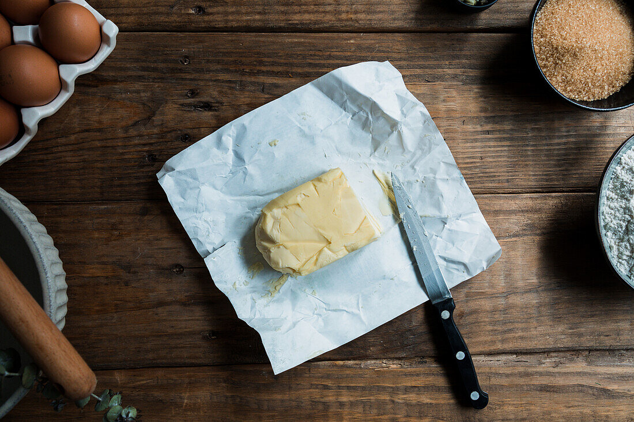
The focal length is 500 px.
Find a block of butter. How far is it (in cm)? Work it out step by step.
Position in the image: (314, 225)
Edges: (258, 248), (363, 206)
Span in pixels = √((363 - 258)² + (248 - 206)²) = 113 px
Actual span ≈ 9.0 cm
Distance from the camera = focal length · actual span / span in pixels = 500 · 9.0 / 113 = 39.8 cm
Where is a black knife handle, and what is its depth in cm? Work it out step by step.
Position in the image: (461, 354)
Edges: (441, 301), (480, 408)
Span in pixels = √((480 - 441)² + (408 - 301)²) = 114 px
Actual span ≈ 9.3 cm
Distance from the camera = focal length · actual span / span in pixels = 500 · 9.3 / 114 = 40.8 cm
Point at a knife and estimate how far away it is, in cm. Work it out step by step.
Position in the image: (437, 293)
Edges: (393, 175), (481, 407)
Span in pixels = √((481 - 393)² + (407 - 175)²) = 248 px
Actual span ≈ 20.4 cm
Distance from the camera = focal length · actual span / span in pixels = 500 · 20.4 / 248 = 41.1 cm
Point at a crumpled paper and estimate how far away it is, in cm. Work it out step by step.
Position in the image: (304, 152)
Edges: (192, 239), (461, 175)
Span in pixels = √((461 - 192)² + (239 - 175)²) = 277 px
Actual span ≈ 23.1 cm
Distance from the camera = focal length · actual span / span in pixels = 500 · 23.1 / 277 = 41.7 cm
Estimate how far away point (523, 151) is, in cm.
42.8
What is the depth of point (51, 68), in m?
0.374
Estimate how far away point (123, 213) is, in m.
0.415
